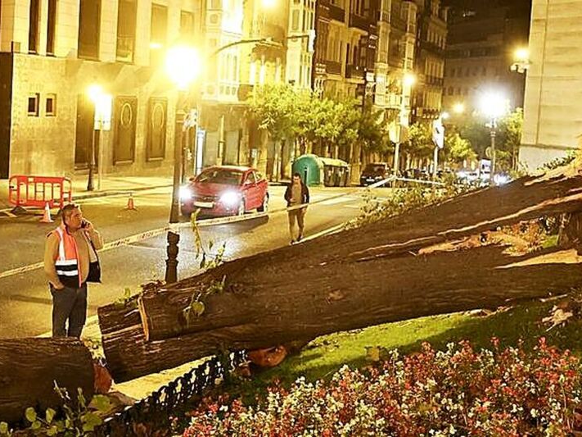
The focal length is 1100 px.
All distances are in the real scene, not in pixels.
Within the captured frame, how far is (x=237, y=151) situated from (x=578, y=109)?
100ft

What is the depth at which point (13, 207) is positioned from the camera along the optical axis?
2663 centimetres

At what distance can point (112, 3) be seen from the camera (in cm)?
4057

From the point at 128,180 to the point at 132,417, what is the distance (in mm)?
32756

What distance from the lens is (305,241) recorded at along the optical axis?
9187 mm

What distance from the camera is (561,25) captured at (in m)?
23.9

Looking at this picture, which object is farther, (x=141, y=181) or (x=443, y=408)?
(x=141, y=181)

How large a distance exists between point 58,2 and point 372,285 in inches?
1210

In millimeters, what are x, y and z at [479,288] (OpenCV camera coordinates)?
(1448, 535, 8461)

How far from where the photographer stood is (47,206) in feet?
79.9

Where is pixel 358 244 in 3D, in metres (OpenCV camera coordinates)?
(0.54, 0.21, 8.79)

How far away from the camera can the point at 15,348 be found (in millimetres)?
7737

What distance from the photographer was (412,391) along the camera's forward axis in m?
6.83

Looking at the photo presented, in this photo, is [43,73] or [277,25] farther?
[277,25]

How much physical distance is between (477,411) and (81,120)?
33.7m

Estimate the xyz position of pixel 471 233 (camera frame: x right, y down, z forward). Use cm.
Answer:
(149, 12, 909)

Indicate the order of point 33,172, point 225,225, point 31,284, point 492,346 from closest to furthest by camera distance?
point 492,346 < point 31,284 < point 225,225 < point 33,172

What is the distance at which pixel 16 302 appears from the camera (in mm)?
14638

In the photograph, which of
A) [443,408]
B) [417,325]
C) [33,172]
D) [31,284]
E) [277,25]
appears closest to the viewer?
[443,408]

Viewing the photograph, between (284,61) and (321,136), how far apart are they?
5209 mm

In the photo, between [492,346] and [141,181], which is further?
[141,181]

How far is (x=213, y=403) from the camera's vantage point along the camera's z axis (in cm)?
718

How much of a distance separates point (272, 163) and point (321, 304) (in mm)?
49358
